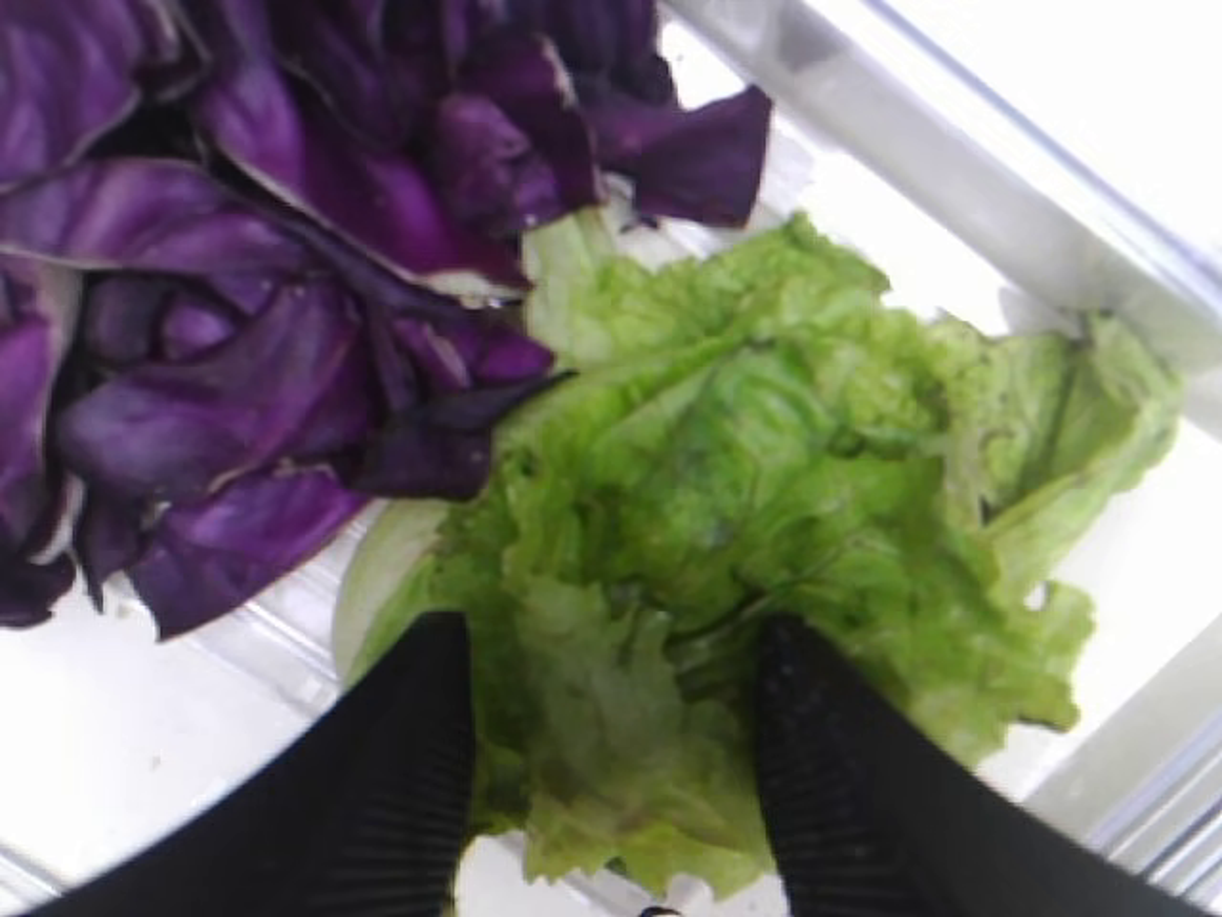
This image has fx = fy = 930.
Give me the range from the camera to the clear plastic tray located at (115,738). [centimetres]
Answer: 16.1
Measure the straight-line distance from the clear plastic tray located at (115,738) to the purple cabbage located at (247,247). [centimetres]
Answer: 9.6
